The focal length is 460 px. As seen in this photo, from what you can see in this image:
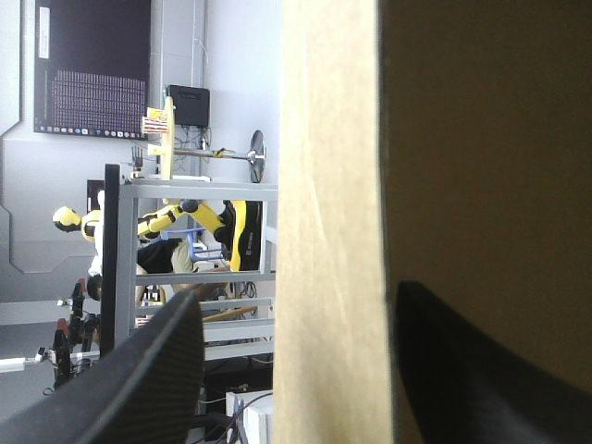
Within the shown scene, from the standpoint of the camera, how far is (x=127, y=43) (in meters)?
3.322

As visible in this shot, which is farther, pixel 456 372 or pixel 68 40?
pixel 68 40

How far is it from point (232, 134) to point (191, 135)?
35.9cm

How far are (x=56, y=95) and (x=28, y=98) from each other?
16.9 centimetres

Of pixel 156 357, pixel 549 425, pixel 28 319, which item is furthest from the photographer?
pixel 28 319

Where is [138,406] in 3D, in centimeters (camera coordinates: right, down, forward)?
(-2.5, 3.4, 7.5)

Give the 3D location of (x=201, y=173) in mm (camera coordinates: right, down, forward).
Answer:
(-701, -199, 3526)

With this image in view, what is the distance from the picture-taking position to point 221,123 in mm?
3624

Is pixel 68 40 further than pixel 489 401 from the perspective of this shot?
Yes

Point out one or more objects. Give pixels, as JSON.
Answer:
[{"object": "box", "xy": [481, 139]}]

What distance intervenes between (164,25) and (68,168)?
129.9 centimetres

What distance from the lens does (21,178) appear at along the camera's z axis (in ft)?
9.656

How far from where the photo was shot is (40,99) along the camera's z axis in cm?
304.4

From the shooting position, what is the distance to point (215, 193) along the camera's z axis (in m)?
1.350

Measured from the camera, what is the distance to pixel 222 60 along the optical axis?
3.620 m

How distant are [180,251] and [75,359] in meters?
0.889

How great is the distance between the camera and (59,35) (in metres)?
3.121

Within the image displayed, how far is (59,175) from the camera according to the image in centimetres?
304.2
